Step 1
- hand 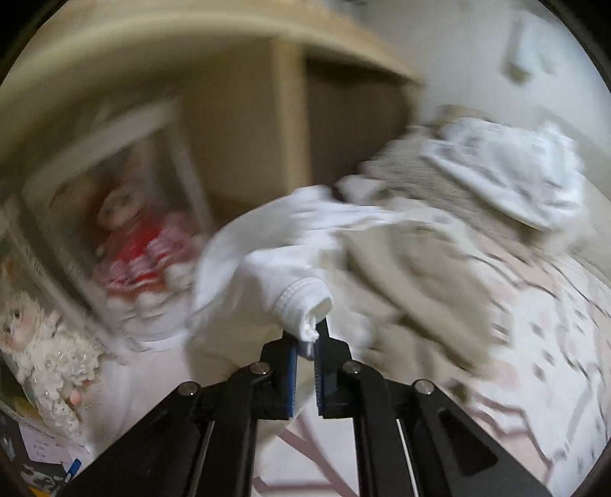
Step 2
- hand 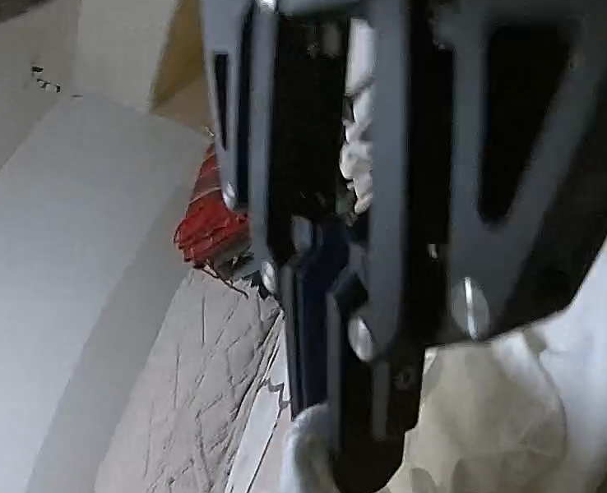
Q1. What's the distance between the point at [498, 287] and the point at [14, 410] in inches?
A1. ~55.5 in

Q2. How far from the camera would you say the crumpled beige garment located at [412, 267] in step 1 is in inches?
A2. ~9.6 in

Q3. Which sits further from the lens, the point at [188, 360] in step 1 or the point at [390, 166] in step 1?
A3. The point at [390, 166] in step 1

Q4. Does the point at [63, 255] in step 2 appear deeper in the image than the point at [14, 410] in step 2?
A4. Yes

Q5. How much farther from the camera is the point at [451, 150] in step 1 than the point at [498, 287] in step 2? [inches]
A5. 14.5 in

